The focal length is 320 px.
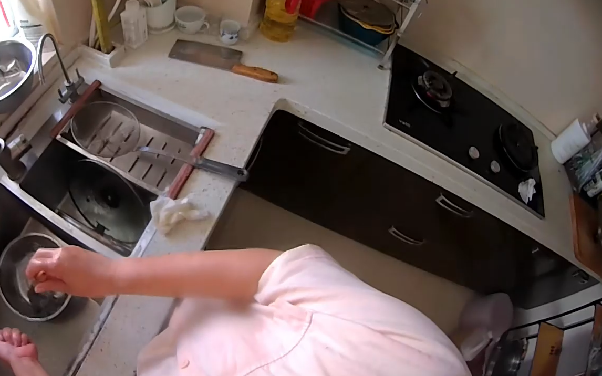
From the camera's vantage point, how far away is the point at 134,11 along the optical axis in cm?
68.4

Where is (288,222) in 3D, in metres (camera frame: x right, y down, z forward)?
(-0.055, 0.155, 1.462)

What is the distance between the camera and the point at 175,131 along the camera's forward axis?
2.741 feet

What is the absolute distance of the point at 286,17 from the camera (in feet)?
2.800

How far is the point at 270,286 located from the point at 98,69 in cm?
74.8

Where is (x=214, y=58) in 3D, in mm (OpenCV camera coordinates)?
(-248, -384, 875)

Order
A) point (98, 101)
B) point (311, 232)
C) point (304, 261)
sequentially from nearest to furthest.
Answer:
1. point (304, 261)
2. point (98, 101)
3. point (311, 232)

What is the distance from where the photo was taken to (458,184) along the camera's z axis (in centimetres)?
93.0

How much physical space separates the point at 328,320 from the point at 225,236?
120.4 cm

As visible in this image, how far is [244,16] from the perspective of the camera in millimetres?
839

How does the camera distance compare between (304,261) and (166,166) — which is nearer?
(304,261)

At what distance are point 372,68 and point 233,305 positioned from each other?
2.942 feet

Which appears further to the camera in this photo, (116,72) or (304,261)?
(116,72)

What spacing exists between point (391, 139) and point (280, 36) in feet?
1.560

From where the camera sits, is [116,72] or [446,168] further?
[446,168]

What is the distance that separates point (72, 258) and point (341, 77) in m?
0.862

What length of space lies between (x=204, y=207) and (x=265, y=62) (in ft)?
1.579

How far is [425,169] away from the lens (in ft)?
2.996

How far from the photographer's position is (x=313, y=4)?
0.918 meters

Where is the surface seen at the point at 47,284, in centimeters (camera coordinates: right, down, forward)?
(-29.5, 13.3, 29.0)

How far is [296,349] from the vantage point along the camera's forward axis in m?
0.248

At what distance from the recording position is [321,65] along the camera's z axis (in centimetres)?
94.2

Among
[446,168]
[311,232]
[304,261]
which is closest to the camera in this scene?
[304,261]
